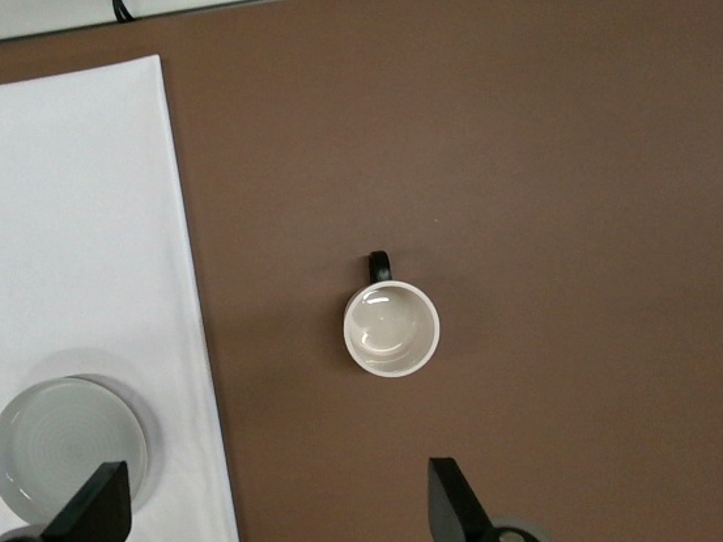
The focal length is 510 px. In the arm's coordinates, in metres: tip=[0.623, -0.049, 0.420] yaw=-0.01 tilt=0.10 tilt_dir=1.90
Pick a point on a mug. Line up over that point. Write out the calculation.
Mug: at (390, 327)
Where the gripper would land: (312, 325)
Error right in the image ≈ 0.089 m
Error up in the image ≈ -0.003 m
Image right, in the arm's axes = (cos(yaw), sin(yaw)) = (cos(-0.01), sin(-0.01)) = (1.000, -0.010)
Image up, in the arm's axes = (-sin(yaw), cos(yaw)) = (0.010, 1.000)
Move = error right × image right + error up × image up = 0.089 × (1.000, -0.010) + (-0.003) × (0.010, 1.000) = (0.089, -0.004) m
New position = tip + move = (0.623, -0.049) + (0.089, -0.004) = (0.712, -0.053) m
Length of the move = √(0.089² + (-0.004)²) = 0.089 m
Lined up before the move (within 0.02 m)? 0.089 ≥ 0.02, so no
